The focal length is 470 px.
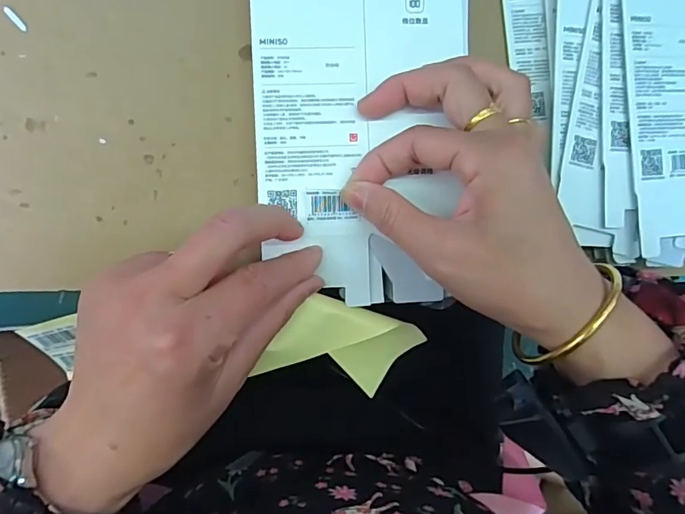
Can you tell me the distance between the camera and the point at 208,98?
27.3 centimetres

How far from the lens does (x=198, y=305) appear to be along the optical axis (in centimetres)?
19.9

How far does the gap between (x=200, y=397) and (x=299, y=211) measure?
0.109 metres

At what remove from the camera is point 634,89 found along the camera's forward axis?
0.962ft

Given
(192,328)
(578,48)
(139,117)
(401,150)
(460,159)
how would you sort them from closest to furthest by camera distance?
(192,328) < (460,159) < (401,150) < (139,117) < (578,48)

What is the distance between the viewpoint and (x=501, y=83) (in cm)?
24.5

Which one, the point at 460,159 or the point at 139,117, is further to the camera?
the point at 139,117

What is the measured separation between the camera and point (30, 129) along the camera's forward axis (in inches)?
9.94

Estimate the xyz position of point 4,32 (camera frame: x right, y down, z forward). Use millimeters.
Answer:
(-185, -123, 245)

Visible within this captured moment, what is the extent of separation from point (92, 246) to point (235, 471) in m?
0.159

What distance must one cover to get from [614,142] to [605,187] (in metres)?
0.030

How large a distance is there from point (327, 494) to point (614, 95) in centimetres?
28.8

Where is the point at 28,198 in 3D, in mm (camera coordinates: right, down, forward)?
(-174, -33, 257)

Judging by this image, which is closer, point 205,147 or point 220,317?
point 220,317

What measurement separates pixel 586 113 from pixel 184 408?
287 mm

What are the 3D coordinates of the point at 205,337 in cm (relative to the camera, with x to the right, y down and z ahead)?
(-5.5, 3.1, 19.3)

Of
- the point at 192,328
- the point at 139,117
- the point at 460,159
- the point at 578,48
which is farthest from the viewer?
the point at 578,48

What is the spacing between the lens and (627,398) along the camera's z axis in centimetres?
22.2

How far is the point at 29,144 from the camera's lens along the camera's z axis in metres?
0.254

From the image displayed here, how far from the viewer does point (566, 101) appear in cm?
29.8

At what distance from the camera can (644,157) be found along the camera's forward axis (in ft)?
0.976

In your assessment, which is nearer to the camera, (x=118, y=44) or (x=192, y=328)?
(x=192, y=328)

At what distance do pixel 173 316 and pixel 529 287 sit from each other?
0.495 feet
